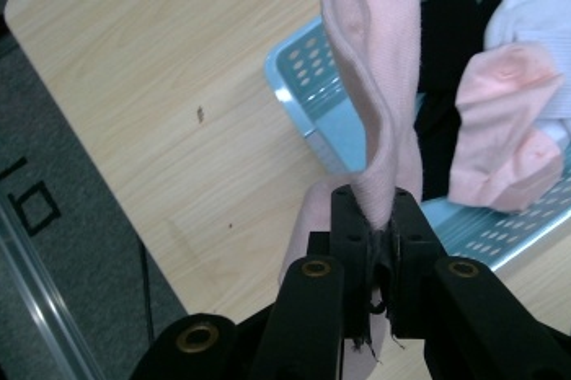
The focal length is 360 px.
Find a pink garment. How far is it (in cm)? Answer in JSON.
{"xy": [506, 167], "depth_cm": 29.3}
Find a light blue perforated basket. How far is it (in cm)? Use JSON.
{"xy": [488, 235], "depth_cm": 28.0}
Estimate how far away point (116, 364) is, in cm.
95.6
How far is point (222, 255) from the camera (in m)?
0.323
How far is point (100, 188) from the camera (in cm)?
97.8
